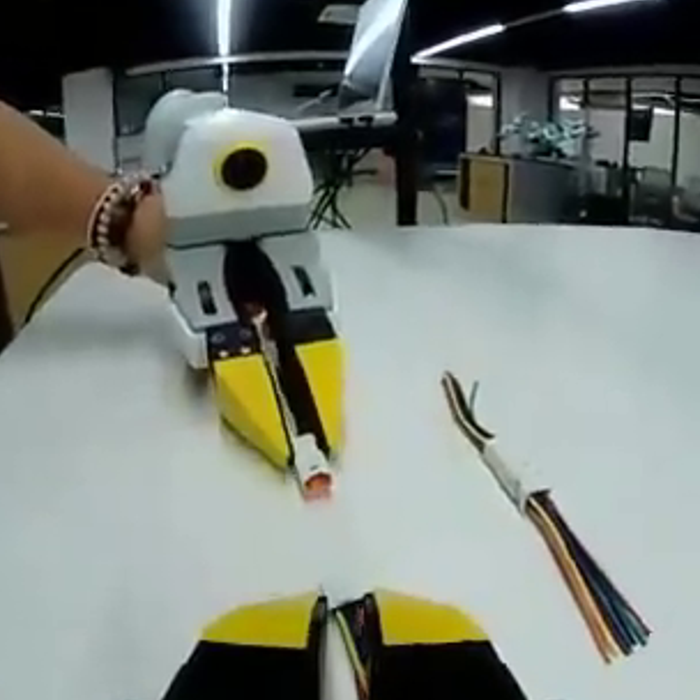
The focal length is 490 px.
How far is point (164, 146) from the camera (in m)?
0.219
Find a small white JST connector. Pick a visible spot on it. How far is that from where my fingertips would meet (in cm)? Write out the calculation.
Where the fingertips would meet: at (377, 580), depth ≈ 12.8 cm
Small white JST connector: at (309, 466), depth ≈ 17.5 cm
Forward = object depth - fingertip depth = 17.5 - 12.8 = 4.7 cm
Right of the fingertips ≈ -2.1 cm
Down from the fingertips ≈ -2.5 cm
Distance = sqrt(forward^2 + right^2 + down^2) = sqrt(4.7^2 + (-2.1)^2 + (-2.5)^2) = 5.7 cm
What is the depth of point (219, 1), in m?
3.878
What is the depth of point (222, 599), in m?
0.132
